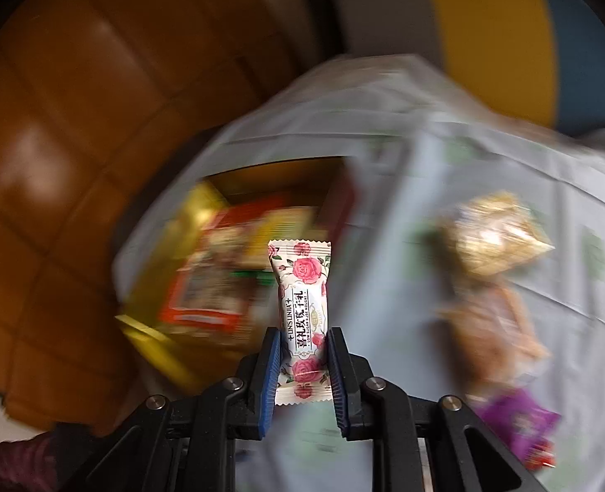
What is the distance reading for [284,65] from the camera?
1.13 metres

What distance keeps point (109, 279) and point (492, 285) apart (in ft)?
3.68

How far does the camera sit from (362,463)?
0.13 meters

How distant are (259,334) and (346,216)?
0.473ft

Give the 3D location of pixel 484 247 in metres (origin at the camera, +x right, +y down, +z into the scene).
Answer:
(0.148, -0.002, 0.171)

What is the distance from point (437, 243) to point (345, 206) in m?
0.10

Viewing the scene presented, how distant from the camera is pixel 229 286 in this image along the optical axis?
0.27m

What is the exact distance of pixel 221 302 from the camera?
260 millimetres

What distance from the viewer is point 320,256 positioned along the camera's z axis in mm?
124

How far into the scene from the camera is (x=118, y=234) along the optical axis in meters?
0.68

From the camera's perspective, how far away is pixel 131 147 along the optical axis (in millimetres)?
761

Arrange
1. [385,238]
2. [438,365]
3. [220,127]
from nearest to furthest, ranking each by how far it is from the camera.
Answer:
[438,365], [385,238], [220,127]

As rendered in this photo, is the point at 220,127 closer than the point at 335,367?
No

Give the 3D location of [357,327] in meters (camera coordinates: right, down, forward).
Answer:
(0.045, 0.066, 0.197)

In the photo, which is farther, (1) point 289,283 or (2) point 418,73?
(2) point 418,73

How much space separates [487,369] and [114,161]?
1.09 metres

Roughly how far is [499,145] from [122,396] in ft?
5.26

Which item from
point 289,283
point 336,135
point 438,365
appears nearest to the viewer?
point 289,283

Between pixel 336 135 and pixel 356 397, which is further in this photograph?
pixel 336 135

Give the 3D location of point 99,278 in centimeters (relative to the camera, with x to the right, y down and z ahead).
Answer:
(-79.3, 10.6, 76.4)

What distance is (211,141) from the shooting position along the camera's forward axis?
67.0 cm

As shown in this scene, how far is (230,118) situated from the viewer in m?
1.04

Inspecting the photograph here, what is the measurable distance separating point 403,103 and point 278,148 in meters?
0.25
